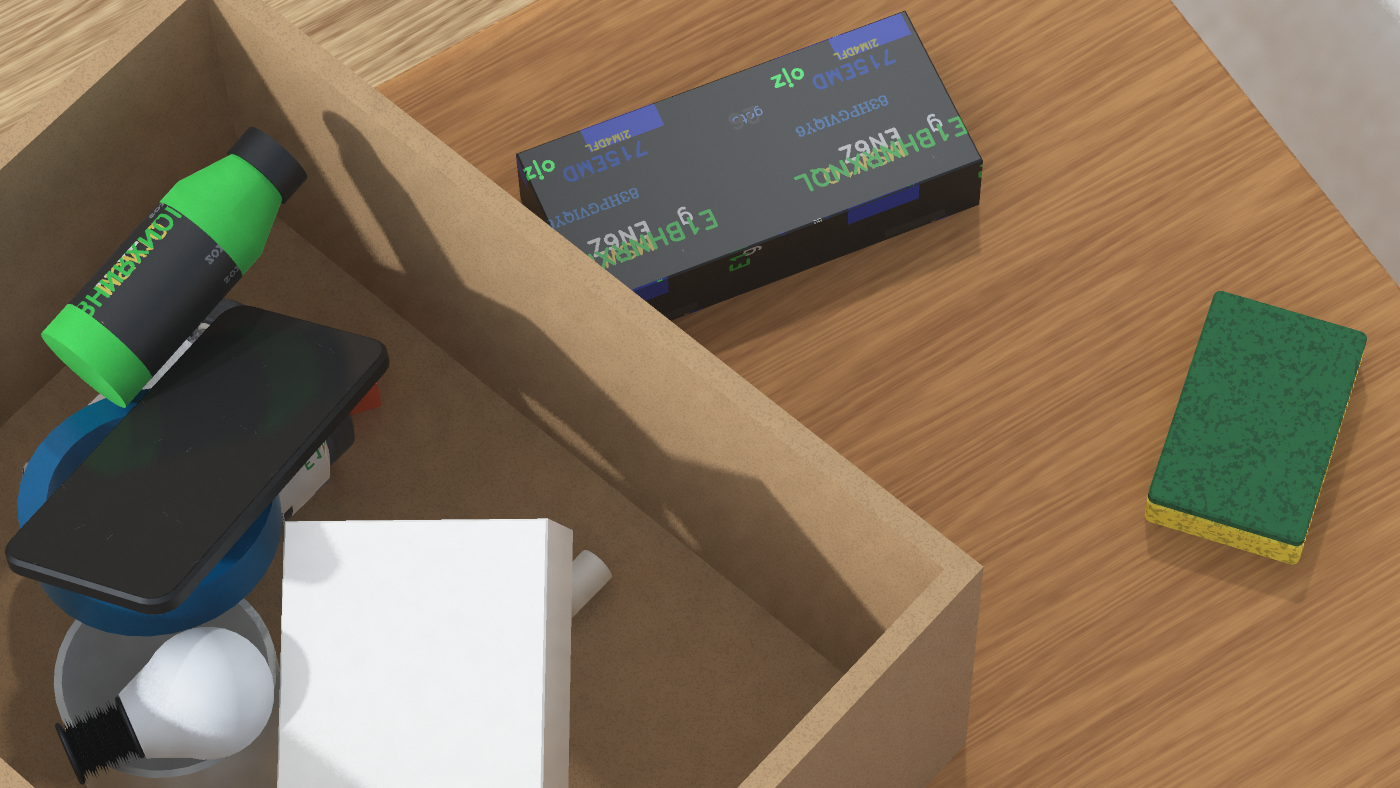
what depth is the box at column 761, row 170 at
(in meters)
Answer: About 1.84m
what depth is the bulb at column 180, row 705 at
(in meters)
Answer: About 1.62m
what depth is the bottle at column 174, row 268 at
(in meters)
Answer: About 1.68m
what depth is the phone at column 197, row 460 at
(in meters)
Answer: About 1.66m
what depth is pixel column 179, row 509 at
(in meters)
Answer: About 1.64m
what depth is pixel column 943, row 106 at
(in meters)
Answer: About 1.85m
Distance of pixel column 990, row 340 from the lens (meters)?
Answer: About 1.85m
